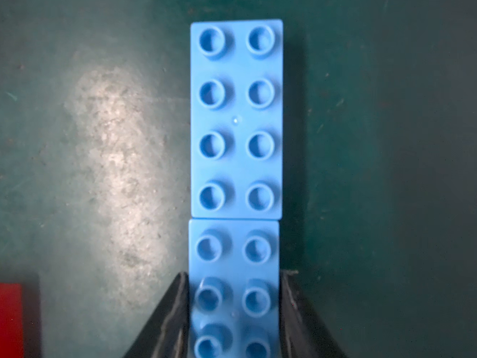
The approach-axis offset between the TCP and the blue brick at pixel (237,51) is 29 mm.
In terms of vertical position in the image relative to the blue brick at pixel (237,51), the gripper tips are further down.
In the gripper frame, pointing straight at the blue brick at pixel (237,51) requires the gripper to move up.
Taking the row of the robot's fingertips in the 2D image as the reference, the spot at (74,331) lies below it.
